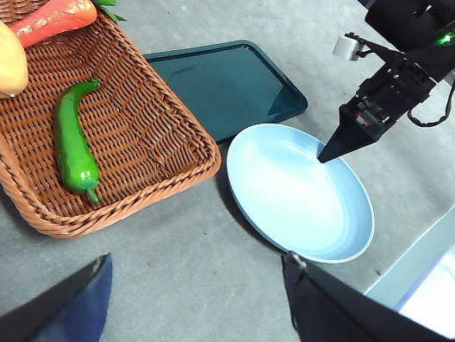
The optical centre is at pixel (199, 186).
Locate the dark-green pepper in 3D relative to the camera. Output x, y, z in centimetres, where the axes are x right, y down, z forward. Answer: (-11.6, -3.9, 35.7)
